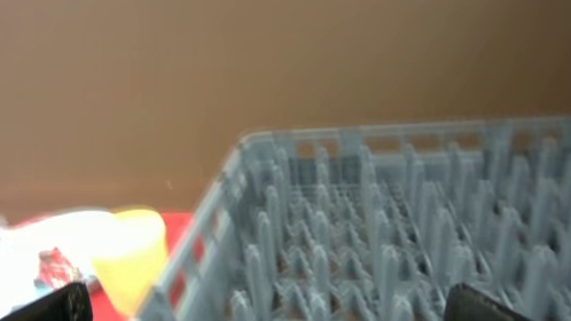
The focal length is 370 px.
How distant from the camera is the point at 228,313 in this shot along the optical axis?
345 millimetres

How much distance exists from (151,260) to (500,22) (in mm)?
549

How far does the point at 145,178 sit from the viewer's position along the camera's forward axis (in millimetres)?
672

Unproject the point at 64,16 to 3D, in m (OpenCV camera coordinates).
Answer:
(-0.354, -0.231, 0.578)

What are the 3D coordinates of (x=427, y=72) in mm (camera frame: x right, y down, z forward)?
(212, -131, 568)

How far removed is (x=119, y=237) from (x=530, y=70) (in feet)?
1.94

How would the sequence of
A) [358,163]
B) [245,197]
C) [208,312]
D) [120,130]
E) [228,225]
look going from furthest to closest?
[120,130]
[358,163]
[245,197]
[228,225]
[208,312]

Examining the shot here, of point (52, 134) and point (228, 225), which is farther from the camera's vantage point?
point (52, 134)

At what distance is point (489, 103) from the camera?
0.58 metres

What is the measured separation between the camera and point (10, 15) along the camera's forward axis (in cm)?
58.4

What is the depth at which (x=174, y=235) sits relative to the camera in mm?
481

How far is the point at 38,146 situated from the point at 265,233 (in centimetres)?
56.0

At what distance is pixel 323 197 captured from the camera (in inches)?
17.33

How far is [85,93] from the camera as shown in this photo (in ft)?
2.05

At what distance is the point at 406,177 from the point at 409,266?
0.15 metres

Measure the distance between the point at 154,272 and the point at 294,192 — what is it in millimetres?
248

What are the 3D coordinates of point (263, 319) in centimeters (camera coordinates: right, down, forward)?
(-2.0, 13.8, 32.0)

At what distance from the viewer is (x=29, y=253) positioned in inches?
16.69

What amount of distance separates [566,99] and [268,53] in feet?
1.47

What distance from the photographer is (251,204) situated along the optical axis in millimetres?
512

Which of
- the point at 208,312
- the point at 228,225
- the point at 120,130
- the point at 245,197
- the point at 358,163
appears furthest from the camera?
the point at 120,130

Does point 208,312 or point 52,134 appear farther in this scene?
point 52,134

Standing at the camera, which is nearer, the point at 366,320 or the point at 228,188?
the point at 366,320
